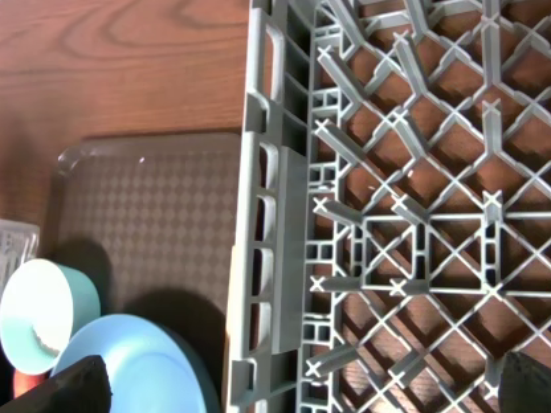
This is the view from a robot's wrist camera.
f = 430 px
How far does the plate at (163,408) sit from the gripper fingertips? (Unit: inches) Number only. 15.0
